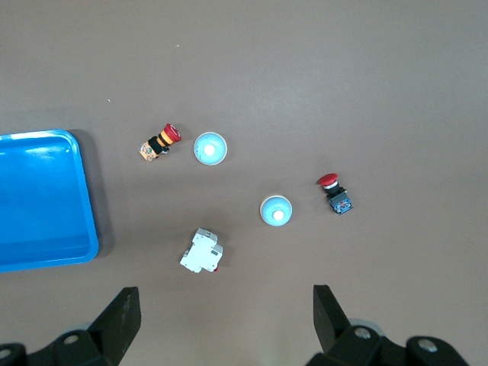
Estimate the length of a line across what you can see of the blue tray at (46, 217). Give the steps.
Actual size ≈ 26.2 cm
Edge pixels: (34, 132), (50, 266)
Apparent size = √((50 − 34)² + (266 − 132)²) = 135 px
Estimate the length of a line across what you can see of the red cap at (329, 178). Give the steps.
Actual size ≈ 3.8 cm
Edge pixels: (319, 184), (337, 175)
Apparent size = √((337 − 319)² + (184 − 175)²) = 20 px
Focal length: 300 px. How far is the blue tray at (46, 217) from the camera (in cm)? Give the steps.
Distance = focal length × actual size / apparent size = 300 × 26.2 / 135 = 58.2 cm
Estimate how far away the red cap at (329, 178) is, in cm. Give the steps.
Distance = focal length × actual size / apparent size = 300 × 3.8 / 20 = 57.0 cm
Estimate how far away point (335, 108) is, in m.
0.576
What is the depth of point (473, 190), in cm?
61.1
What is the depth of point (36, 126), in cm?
56.6
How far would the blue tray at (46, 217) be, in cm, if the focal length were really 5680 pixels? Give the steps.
Distance = focal length × actual size / apparent size = 5680 × 26.2 / 135 = 1102.3 cm
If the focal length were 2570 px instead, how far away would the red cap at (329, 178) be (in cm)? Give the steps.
Distance = focal length × actual size / apparent size = 2570 × 3.8 / 20 = 488.3 cm
